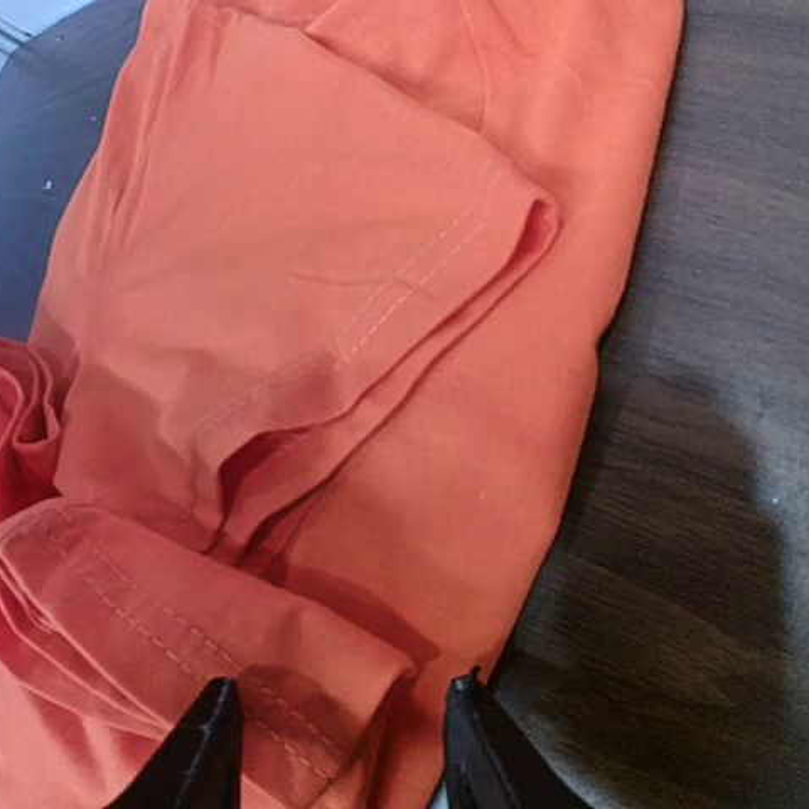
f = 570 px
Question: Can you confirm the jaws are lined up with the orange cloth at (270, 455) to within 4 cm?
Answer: yes

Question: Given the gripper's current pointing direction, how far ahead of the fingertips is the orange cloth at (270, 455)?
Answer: 0.057 m

